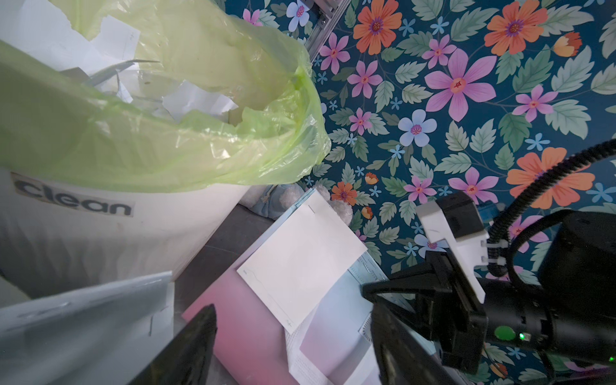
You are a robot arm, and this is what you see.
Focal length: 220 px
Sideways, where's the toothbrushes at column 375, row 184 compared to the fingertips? The camera can't see the toothbrushes from here.
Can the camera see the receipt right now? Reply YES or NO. YES
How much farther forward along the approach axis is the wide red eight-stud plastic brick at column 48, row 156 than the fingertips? This photo doesn't show any wide red eight-stud plastic brick.
